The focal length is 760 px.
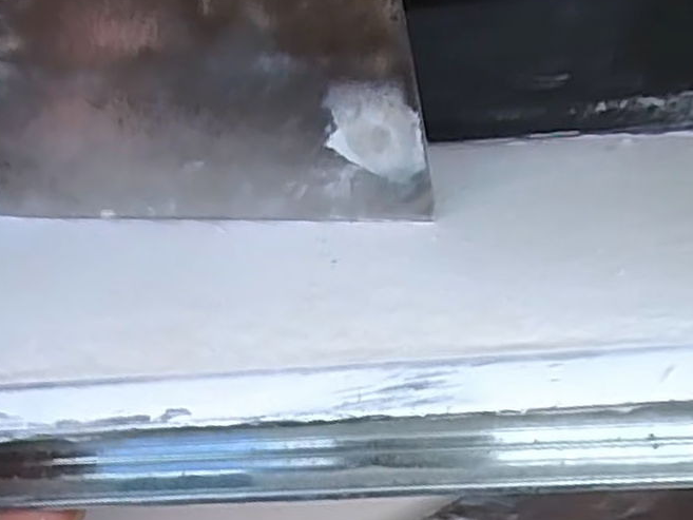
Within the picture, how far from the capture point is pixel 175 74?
0.218 meters

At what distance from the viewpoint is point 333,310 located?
21.8 cm

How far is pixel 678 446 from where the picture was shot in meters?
0.234

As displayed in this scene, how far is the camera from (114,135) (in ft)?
0.759

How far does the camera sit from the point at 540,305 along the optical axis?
0.706 feet

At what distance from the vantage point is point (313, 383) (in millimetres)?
199

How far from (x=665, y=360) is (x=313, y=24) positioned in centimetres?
12.5

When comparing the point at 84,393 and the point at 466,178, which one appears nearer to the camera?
the point at 84,393

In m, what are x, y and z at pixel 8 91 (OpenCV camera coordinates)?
(-0.101, -0.051, 0.224)

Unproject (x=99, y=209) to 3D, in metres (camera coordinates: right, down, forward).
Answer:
(-0.082, -0.017, 0.248)

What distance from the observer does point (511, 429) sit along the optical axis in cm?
23.5

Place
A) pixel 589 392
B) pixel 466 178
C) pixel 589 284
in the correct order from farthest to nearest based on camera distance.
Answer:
pixel 466 178
pixel 589 284
pixel 589 392

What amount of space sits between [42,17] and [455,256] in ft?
0.445

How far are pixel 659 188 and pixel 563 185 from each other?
0.028 meters

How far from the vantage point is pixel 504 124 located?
25.9 centimetres

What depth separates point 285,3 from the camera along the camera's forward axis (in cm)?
20.3

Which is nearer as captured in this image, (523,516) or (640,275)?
(640,275)

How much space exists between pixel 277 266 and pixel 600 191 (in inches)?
4.05

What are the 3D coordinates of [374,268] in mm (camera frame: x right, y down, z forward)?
(8, 3, 229)

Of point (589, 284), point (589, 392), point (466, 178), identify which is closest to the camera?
point (589, 392)

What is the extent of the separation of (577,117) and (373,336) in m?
0.106

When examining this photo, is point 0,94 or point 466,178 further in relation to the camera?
point 466,178

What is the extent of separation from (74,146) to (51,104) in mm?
14
